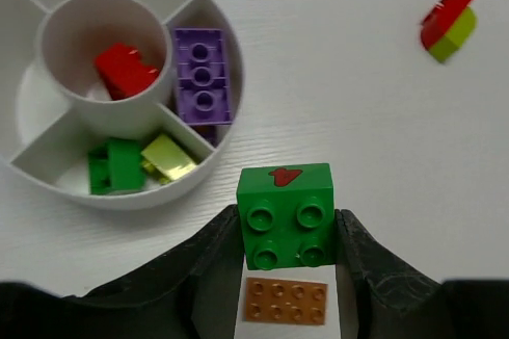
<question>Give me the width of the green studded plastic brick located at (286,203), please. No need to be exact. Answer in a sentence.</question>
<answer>The true width of the green studded plastic brick located at (286,203) is 0.03 metres.</answer>
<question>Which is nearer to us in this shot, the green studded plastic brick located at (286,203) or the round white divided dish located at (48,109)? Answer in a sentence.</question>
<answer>Checking the green studded plastic brick located at (286,203) against the round white divided dish located at (48,109), the one with less depth is the green studded plastic brick.</answer>
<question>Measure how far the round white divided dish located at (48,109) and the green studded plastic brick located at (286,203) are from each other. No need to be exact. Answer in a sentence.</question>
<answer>distance from the round white divided dish located at (48,109) to the green studded plastic brick located at (286,203) is roughly 0.23 metres</answer>
